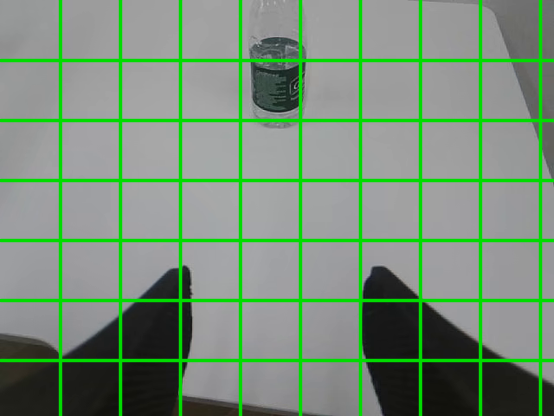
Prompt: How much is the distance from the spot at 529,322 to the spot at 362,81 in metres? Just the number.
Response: 0.326

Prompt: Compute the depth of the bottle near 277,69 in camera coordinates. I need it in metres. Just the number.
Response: 0.422

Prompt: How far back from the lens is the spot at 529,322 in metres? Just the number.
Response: 0.343

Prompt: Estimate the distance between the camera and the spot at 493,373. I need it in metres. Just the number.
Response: 0.069

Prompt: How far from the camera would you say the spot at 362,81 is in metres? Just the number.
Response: 0.537

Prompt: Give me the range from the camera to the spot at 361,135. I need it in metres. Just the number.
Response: 0.478

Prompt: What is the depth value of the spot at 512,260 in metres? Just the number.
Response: 0.378

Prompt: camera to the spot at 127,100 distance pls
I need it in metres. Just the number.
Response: 0.512

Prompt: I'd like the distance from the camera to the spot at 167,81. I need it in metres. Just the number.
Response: 0.536

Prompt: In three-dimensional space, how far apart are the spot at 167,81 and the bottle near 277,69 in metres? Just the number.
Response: 0.180

